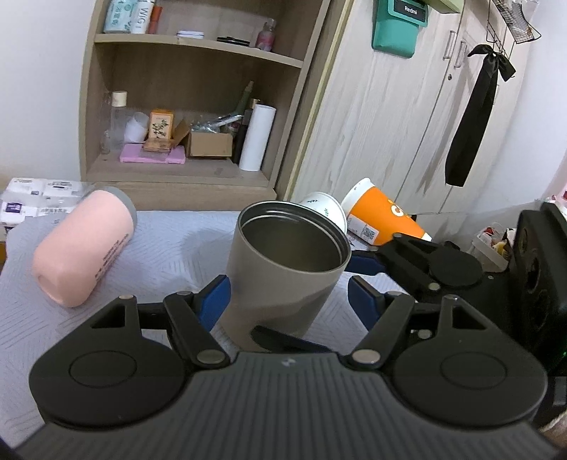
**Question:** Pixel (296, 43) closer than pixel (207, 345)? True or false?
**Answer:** False.

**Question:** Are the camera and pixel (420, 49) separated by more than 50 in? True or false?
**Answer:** False.

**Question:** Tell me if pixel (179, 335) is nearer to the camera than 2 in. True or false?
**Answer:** False.

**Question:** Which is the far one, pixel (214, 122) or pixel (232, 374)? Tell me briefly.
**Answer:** Pixel (214, 122), by depth.

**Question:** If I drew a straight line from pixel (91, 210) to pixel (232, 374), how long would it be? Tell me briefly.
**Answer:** Estimated: 8.3 in.

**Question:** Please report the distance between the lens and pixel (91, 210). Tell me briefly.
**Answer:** 7.3 in from the camera.

